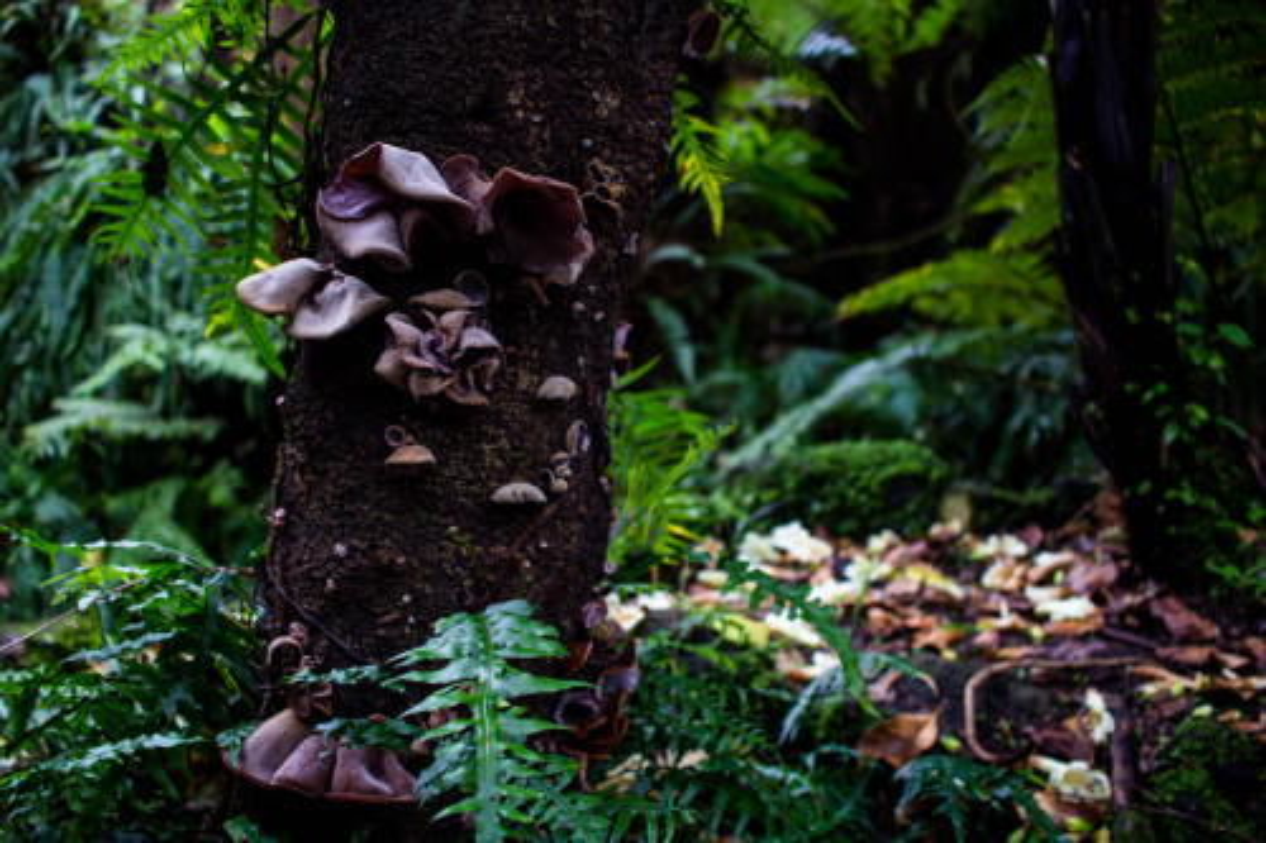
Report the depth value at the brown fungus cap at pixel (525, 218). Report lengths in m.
approx. 0.465 m
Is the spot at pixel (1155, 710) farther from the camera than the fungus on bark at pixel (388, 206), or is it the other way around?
the spot at pixel (1155, 710)
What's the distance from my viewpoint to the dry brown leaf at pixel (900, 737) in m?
approx. 0.661 m
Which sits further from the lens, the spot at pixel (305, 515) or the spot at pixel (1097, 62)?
the spot at pixel (1097, 62)
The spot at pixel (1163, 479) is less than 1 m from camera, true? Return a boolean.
true
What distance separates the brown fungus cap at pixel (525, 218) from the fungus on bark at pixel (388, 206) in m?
approx. 0.064 m
